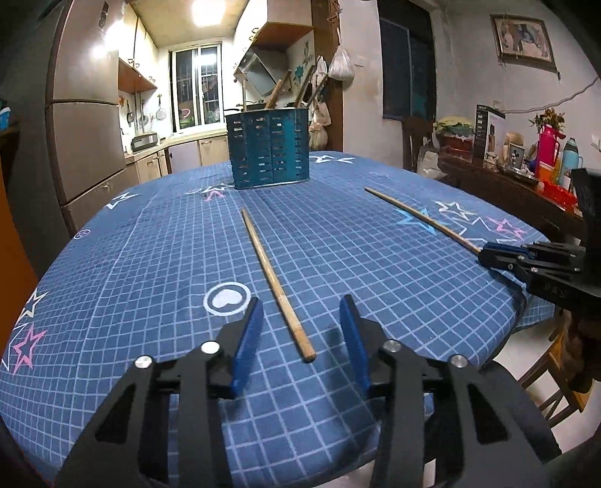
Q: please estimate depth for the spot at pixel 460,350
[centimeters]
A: roughly 10.6 centimeters
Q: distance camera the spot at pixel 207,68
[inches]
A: roughly 94.7 inches
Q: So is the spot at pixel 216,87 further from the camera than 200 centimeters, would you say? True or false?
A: true
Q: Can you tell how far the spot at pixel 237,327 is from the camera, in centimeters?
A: roughly 8.9 centimeters
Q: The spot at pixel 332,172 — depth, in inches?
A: roughly 18.8 inches
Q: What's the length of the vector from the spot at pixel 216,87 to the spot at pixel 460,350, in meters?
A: roughly 3.780 meters
